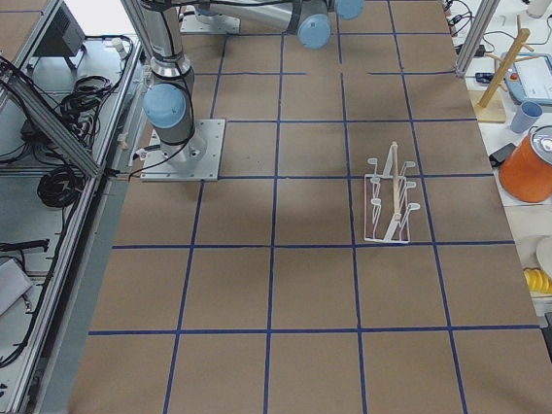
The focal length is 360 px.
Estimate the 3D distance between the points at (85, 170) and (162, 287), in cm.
128.4
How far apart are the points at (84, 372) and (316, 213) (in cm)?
73.4
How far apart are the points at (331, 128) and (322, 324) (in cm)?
66.8
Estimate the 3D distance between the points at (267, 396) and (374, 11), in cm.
156.4
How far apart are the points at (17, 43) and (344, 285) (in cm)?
163.1
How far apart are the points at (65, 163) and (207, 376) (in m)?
1.60
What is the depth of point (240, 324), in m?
0.95
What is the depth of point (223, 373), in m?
0.90
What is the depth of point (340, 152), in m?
1.23
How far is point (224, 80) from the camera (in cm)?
140.0
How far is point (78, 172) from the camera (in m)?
1.94
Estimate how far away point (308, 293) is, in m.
0.99
